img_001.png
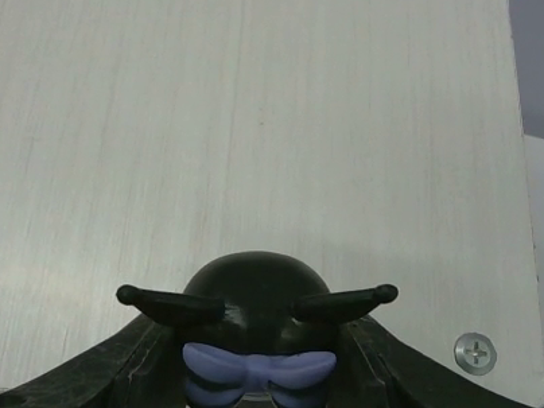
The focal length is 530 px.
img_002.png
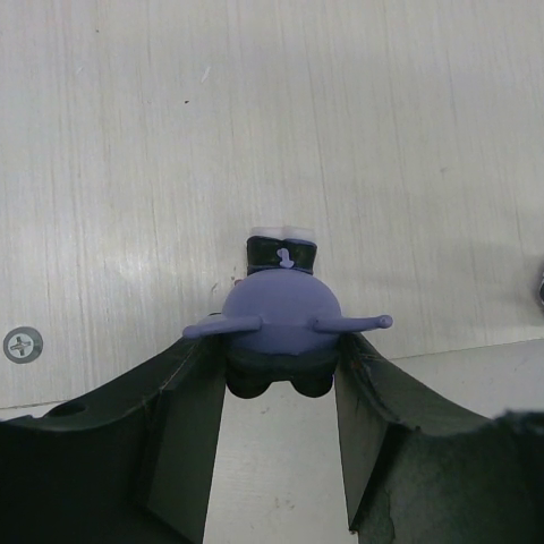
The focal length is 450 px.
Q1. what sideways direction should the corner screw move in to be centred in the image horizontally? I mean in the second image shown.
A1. right

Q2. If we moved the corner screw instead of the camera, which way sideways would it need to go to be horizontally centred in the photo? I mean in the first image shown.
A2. left

